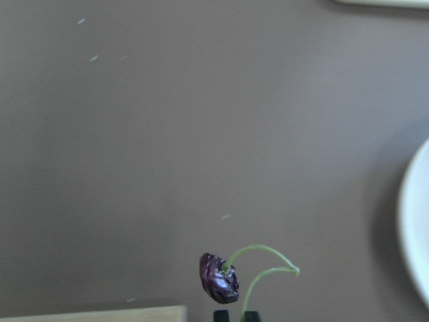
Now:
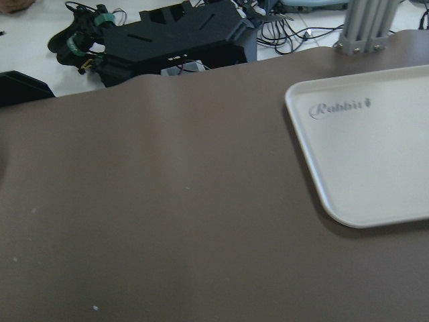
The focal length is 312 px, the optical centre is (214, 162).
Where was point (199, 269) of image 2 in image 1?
[183, 15]
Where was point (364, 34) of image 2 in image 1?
out of view
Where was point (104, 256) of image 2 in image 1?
out of view
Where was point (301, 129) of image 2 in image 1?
out of view
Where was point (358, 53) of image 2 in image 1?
out of view
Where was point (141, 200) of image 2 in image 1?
out of view
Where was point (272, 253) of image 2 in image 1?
[254, 15]
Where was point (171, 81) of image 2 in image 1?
out of view
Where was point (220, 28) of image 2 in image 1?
out of view
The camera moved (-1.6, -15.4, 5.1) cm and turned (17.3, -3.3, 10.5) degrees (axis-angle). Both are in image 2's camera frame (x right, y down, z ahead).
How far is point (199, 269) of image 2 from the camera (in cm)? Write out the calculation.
Same point in image 1: (183, 15)
Lens distortion: small
Without the rotation = (183, 15) rotated by (-17.3, 3.3, -10.5) degrees = (187, 124)
Shift in y = 124 - 269 = -145 px
Pixels from centre = 124 - 162 = -38 px
Depth = (focal length · move down - pixels from centre · move ahead) / shift = (312 · (-15.4) - (-38) · 5.1) / (-145) = (-4804.8 - (-193.8)) / (-145) = -4611 / (-145) = 31.8 cm
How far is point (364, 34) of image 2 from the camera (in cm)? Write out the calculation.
Same point in image 1: out of view, so can't triangulate
Estimated depth ≈ 45.8 cm
